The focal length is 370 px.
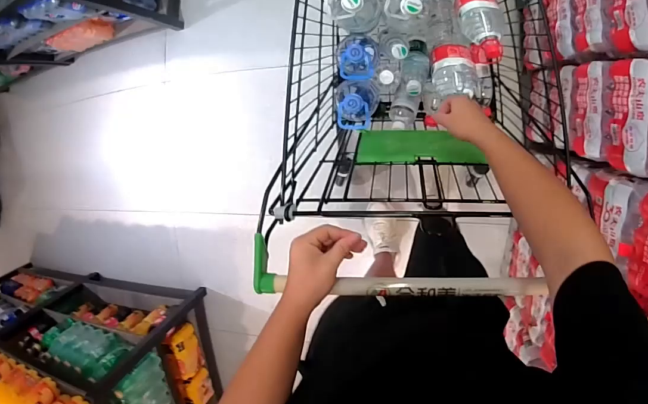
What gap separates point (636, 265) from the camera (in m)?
0.491

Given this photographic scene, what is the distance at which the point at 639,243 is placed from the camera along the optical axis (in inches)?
19.64

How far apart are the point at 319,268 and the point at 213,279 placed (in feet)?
4.491

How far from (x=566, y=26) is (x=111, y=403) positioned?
6.330ft

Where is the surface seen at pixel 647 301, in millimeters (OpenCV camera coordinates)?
(576, 166, 440)

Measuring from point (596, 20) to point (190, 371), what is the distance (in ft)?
6.420

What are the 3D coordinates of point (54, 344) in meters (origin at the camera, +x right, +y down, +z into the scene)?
(-1.120, 0.556, 1.116)

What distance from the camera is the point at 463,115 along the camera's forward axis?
1.698ft

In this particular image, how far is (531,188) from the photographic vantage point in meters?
0.374

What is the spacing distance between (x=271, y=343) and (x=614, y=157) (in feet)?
2.512

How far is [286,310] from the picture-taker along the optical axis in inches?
17.30

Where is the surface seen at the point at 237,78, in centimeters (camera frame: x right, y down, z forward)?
(-37.2, -53.0, 147.4)

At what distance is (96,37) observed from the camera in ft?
4.230

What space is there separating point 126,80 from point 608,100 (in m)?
1.924

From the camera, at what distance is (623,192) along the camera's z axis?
1.851 ft

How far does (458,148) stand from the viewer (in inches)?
26.23

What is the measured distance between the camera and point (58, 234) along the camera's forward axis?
5.976 feet
